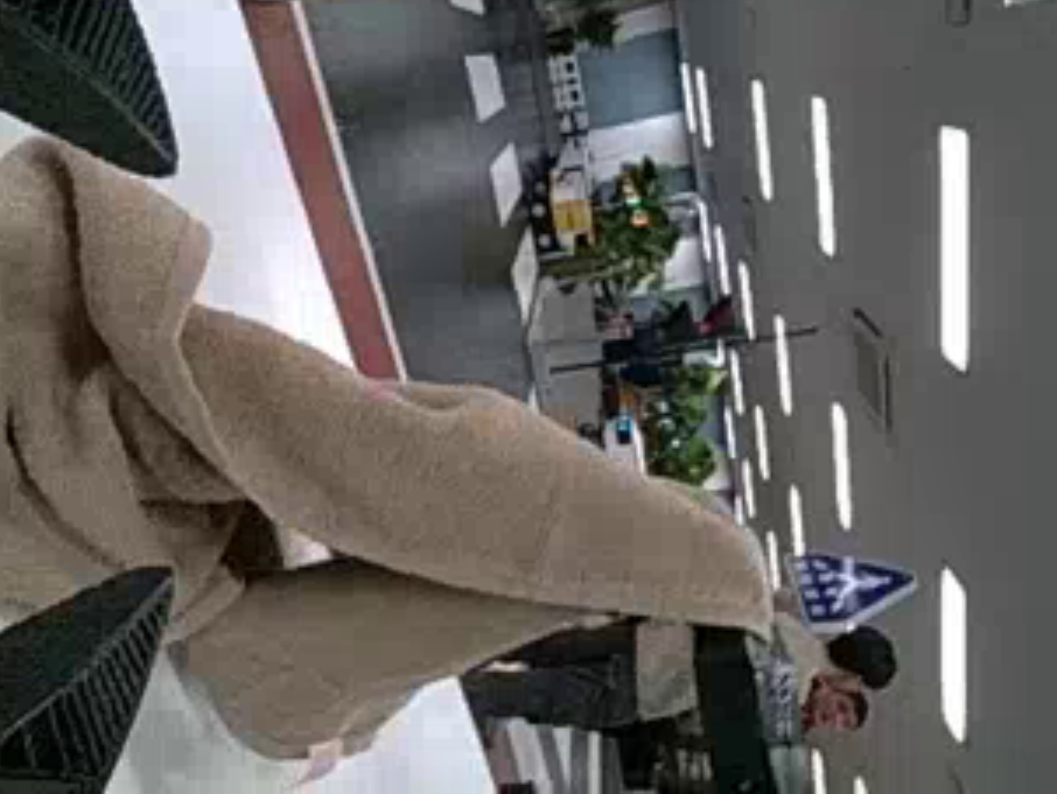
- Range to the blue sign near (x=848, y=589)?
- 327.8 cm
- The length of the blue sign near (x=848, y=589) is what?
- 47.5 cm
